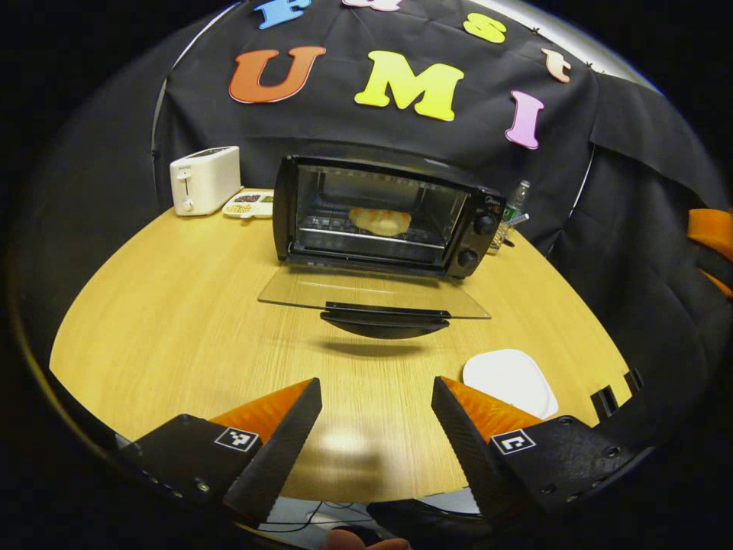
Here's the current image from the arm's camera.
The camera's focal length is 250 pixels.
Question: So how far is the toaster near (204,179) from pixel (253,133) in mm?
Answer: 364

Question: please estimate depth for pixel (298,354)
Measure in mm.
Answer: 261

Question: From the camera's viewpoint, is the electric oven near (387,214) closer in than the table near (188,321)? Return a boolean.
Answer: false

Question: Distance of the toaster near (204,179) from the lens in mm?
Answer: 433

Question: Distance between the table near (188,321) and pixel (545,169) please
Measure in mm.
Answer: 1223

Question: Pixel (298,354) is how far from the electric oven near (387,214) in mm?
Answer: 279

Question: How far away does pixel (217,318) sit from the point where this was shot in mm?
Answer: 275

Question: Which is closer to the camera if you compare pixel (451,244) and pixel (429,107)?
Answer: pixel (451,244)

